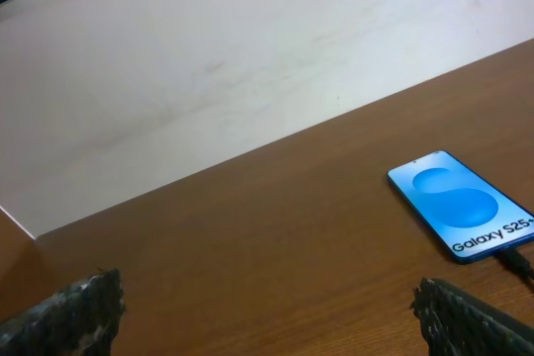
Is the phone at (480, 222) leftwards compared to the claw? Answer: Nope.
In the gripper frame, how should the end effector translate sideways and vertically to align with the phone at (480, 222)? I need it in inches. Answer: right by 7.2 / down by 3.5
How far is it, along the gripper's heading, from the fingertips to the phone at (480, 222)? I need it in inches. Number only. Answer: 6.7
